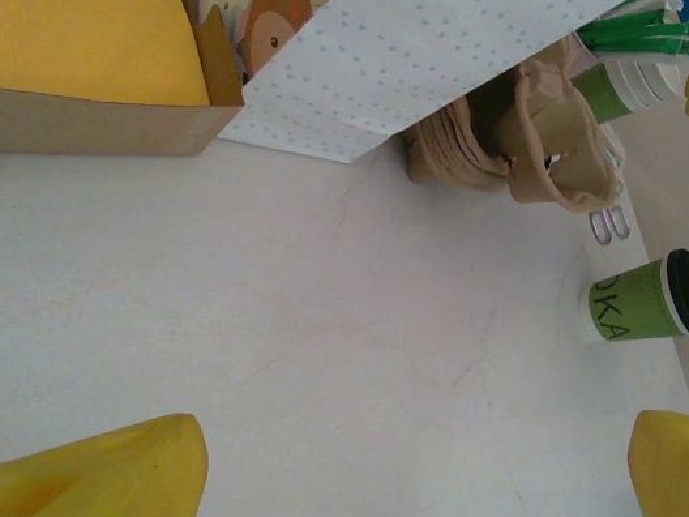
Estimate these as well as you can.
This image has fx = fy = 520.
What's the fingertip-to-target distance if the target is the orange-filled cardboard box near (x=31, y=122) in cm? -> around 21.0 cm
